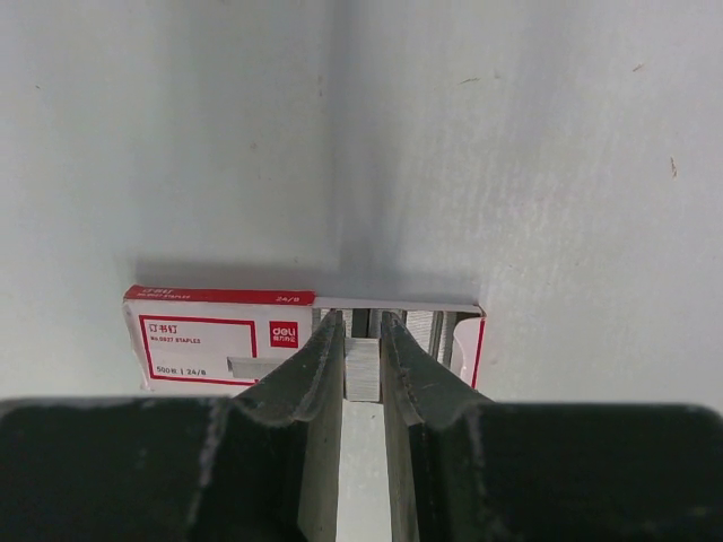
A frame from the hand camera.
Depth order question: does point [106, 462] come after point [436, 211] going away from the camera? Yes or no? -> No
So how far is point [673, 147] from point [171, 61] (millimetres)? Number only. -> 159
What's the straight distance from point [705, 258] over to point [649, 212] (millimetres)? Number only. -> 27
How far is point [556, 340] from where the picture was taken (millimetres)? Number only. -> 163
What's the camera's distance to point [673, 147] (millimetres)? Number only. -> 136
